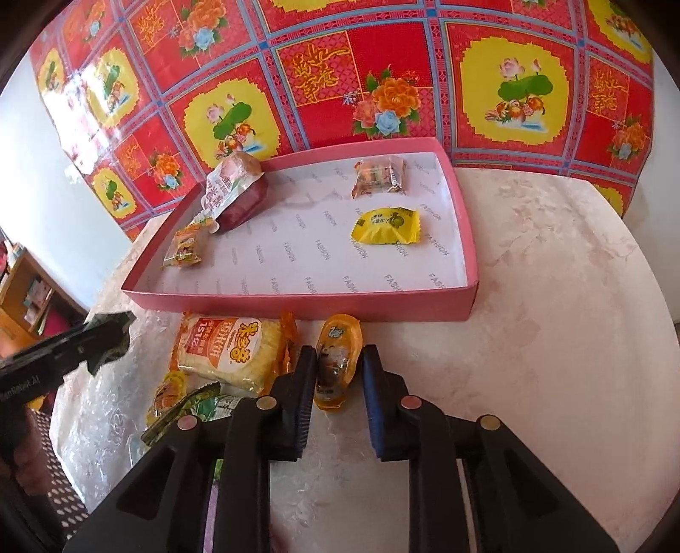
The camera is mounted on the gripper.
1. Given a maximum jaw aperture of 10 mm, is the yellow packet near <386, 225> too wide to be grasped between the jaws? True or false?
True.
2. Which is true of the yellow packet compared with the pink-rimmed box near <329, 187>: it is farther from the camera, or it is closer to the camera?
Closer.
